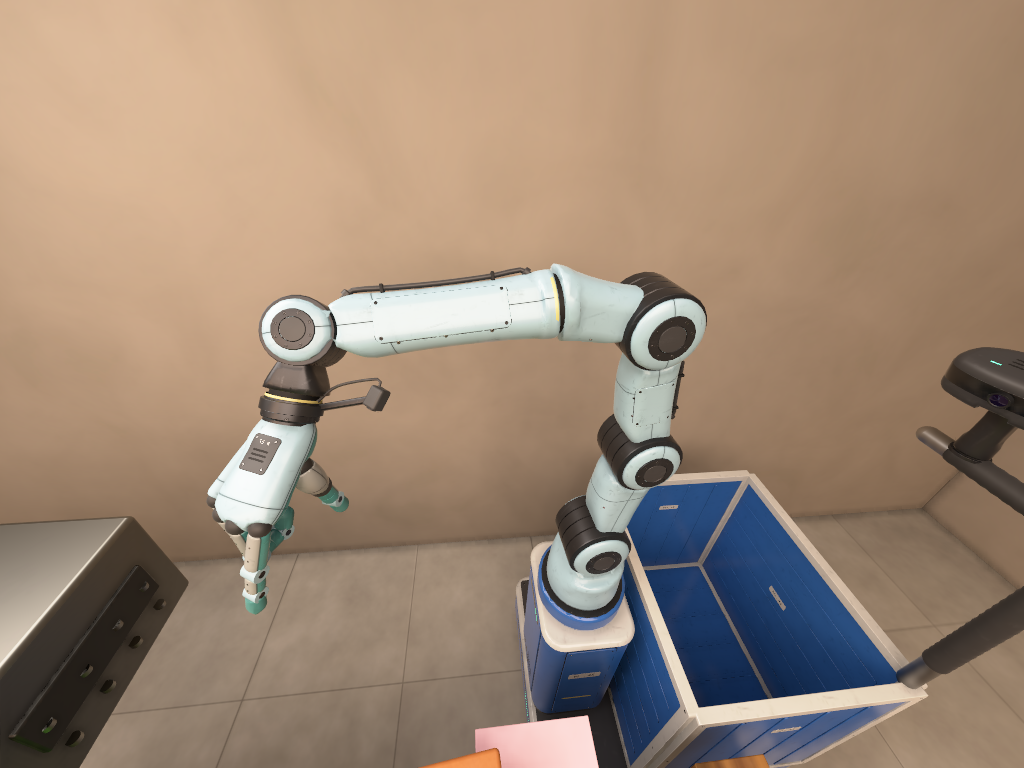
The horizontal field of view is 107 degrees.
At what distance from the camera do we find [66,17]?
0.68 meters

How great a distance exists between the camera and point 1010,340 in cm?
133.8

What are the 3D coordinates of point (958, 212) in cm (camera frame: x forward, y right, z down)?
(105.0, 123.6, -47.5)

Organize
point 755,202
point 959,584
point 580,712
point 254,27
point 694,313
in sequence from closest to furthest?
point 694,313 < point 254,27 < point 755,202 < point 580,712 < point 959,584

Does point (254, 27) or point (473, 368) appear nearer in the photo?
point (254, 27)

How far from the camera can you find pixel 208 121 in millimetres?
777

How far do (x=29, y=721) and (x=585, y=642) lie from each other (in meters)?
0.84

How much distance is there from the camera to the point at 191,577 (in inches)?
59.86

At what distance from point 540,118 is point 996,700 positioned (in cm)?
230.6

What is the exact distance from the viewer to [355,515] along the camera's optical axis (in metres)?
1.52

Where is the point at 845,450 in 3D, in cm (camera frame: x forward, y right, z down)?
(159.5, 140.2, 27.9)

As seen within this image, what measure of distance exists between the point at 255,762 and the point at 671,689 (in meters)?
1.21

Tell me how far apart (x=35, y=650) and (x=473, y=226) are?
3.311 feet

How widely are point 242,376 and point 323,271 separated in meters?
0.43

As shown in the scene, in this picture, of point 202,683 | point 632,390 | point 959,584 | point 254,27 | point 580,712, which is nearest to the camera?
point 632,390

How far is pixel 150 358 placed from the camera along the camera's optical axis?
3.460 feet

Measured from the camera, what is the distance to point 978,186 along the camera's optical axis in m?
1.01

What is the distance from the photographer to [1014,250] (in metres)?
1.14

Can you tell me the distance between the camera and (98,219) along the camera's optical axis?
855 millimetres

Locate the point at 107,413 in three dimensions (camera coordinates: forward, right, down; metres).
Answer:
(1.140, -1.215, 0.089)

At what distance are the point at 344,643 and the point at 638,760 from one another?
3.279 ft

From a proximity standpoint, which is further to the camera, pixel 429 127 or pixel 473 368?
pixel 473 368

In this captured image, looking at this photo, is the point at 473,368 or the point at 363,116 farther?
the point at 473,368
